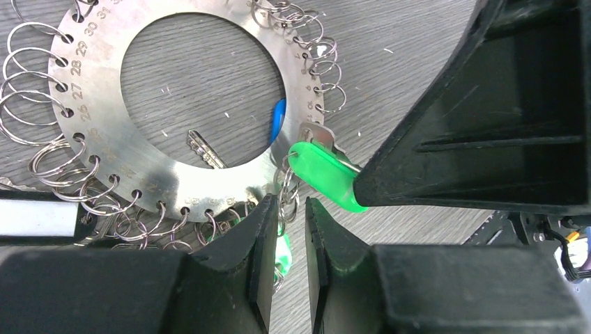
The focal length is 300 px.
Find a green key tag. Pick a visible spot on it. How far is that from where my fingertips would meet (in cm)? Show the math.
Where the fingertips would meet: pixel (290, 205), depth ≈ 14.9 cm
Green key tag: pixel (329, 177), depth ≈ 14.4 cm
Forward = object depth - fingertip depth = 14.4 - 14.9 = -0.5 cm
Right of the fingertips ≈ 1.9 cm
Down from the fingertips ≈ -1.4 cm
Straight-line distance = sqrt(forward^2 + right^2 + down^2) = sqrt((-0.5)^2 + 1.9^2 + (-1.4)^2) = 2.4 cm
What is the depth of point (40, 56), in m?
0.13
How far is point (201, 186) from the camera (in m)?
0.15
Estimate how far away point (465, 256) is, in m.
0.03
